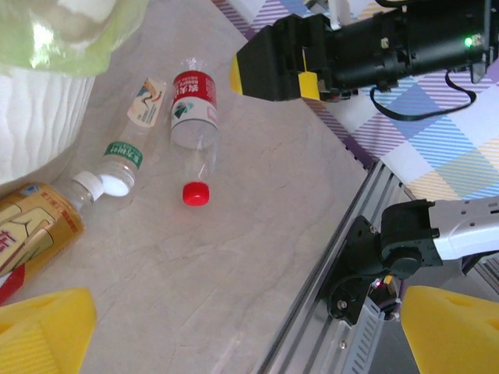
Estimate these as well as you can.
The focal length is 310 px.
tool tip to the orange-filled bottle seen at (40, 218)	22.3 cm
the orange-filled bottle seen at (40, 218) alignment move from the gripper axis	16.4 cm to the left, 5.6 cm down
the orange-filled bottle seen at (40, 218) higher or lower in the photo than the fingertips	higher
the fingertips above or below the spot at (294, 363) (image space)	above
